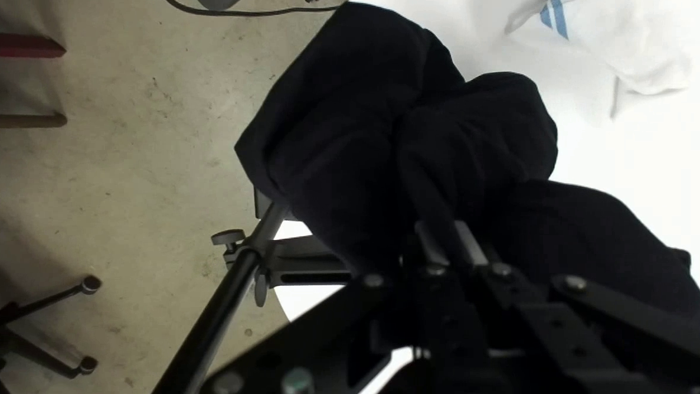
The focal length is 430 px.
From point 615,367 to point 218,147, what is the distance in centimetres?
151.8

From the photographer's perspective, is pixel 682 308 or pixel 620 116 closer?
pixel 682 308

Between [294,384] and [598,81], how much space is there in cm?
63.0

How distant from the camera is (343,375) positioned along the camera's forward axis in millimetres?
108

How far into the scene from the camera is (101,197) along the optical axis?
64.28 inches

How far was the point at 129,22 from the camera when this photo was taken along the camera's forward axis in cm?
137.7

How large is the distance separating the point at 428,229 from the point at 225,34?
1.360 meters

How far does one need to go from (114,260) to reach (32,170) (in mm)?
435

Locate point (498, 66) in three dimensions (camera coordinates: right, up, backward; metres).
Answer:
(0.203, 0.178, -0.589)

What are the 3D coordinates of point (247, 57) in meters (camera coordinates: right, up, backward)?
(-0.320, 0.436, -1.368)

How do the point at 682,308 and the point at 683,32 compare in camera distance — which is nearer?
the point at 682,308

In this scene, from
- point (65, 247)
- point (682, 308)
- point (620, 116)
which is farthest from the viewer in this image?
point (65, 247)

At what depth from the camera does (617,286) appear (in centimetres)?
14.9

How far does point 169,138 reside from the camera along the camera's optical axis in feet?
4.948

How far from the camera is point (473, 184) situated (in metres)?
0.177

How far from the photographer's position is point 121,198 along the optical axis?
1624 mm

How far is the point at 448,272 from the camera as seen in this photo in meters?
0.127

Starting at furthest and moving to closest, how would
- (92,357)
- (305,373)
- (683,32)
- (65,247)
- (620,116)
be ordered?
(92,357), (65,247), (620,116), (683,32), (305,373)

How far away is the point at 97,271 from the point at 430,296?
1.981 meters

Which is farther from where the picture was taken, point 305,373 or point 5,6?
point 5,6

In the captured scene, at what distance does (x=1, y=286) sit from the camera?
1.858m

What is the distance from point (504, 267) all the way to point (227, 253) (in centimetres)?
41.5

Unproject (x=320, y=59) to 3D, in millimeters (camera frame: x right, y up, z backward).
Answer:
(-13, 60, -191)
